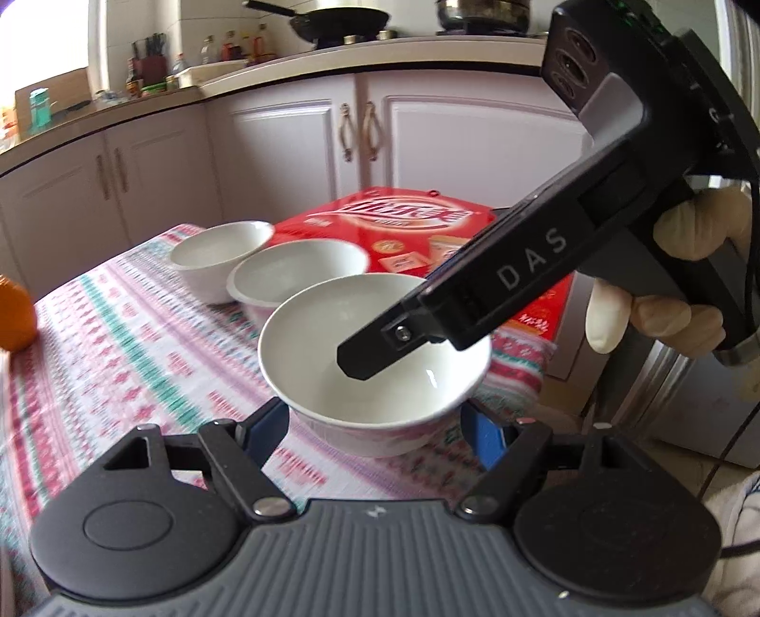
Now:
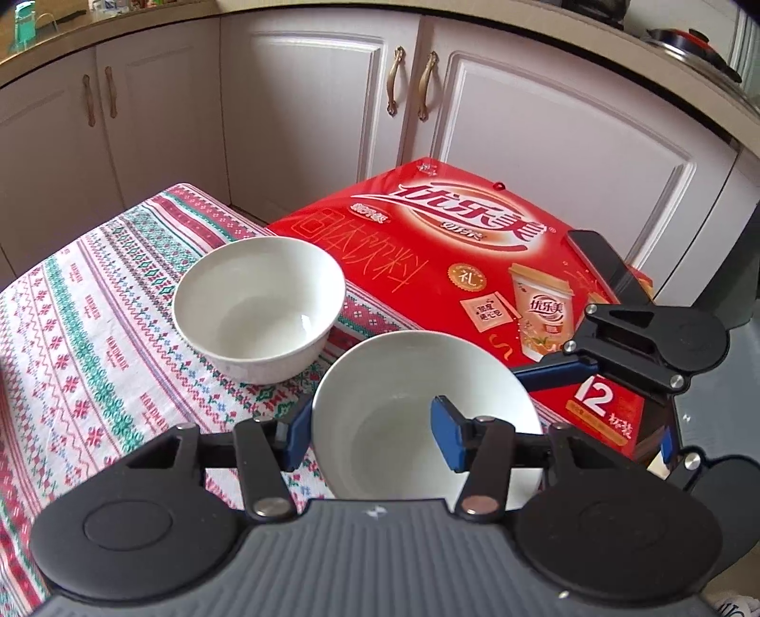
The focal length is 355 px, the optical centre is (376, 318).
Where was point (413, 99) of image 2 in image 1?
[362, 145]
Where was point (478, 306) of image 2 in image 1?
[394, 260]
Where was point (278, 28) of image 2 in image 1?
[251, 106]
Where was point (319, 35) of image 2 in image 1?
[283, 106]
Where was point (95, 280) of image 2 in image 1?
[118, 279]
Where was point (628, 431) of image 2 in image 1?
[544, 326]
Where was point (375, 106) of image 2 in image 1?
[335, 157]
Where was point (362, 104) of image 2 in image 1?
[325, 158]
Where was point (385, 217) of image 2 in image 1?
[329, 223]
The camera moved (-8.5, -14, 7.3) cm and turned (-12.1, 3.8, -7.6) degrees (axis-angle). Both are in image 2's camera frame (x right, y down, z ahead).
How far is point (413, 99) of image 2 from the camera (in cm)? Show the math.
In image 1: (362, 145)
Lens distortion: too large to triangulate
Depth ≈ 57.6 cm
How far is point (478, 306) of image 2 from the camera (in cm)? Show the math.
In image 1: (394, 260)
Lens distortion: small
Corrected for the turn = (394, 260) rotated by (12.1, -3.8, 7.6) degrees = (384, 181)
Disparity in y = 181 - 306 = -125 px
Pixels from centre = 181 - 318 = -137 px
Depth = (focal length × move down - pixels from centre × move ahead) / disparity = (355 × (-14) - (-137) × 7.3) / (-125) = (-4970 - (-1000.1)) / (-125) = -3969.9 / (-125) = 31.8 cm
